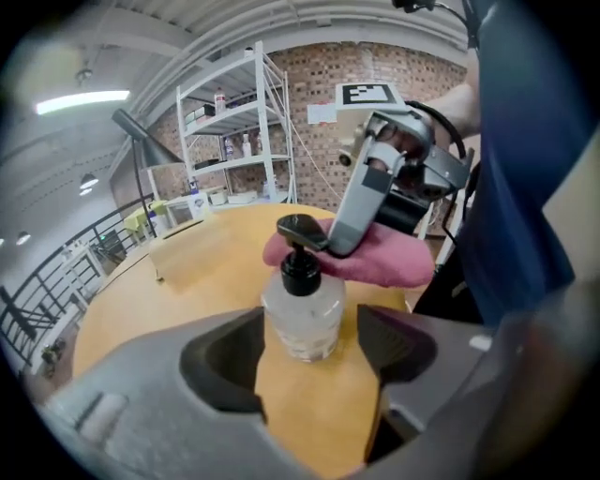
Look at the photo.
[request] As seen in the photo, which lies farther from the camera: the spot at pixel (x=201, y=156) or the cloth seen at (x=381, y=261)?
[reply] The spot at pixel (x=201, y=156), by depth.
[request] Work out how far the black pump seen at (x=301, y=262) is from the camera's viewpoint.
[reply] I'd say 8.7 centimeters.
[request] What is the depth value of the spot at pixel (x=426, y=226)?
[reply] 138.8 centimeters.
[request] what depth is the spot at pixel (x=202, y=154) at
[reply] The depth is 158.4 centimeters.
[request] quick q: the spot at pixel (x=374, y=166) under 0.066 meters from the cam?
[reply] no
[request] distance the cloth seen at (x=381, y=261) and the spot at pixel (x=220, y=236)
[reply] 41.4 centimeters
